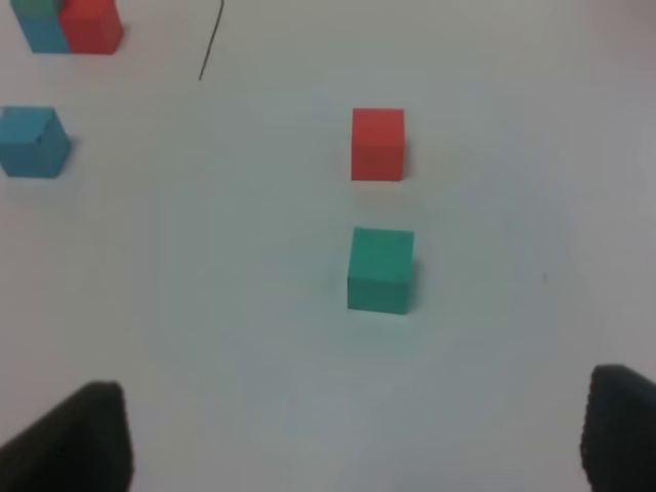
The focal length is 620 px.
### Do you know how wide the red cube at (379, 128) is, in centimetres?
Somewhere near 4.0 cm.

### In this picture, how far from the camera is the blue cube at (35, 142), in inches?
18.4 in or so.

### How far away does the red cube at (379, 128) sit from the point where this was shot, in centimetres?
Somewhere near 47.3 cm.

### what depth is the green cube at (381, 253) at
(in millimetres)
Somewhere near 397 mm.

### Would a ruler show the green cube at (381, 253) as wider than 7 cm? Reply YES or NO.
NO

